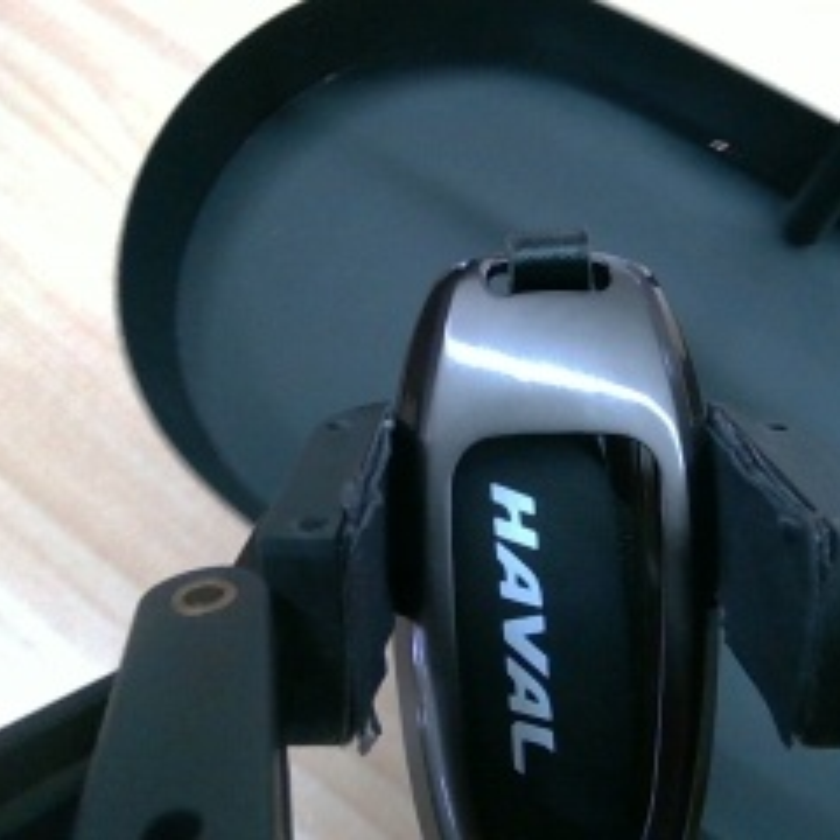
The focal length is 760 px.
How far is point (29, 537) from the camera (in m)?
0.20
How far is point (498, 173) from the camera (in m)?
0.21
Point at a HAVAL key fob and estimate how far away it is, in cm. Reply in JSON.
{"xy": [551, 575], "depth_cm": 8.9}
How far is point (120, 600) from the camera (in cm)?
19.9
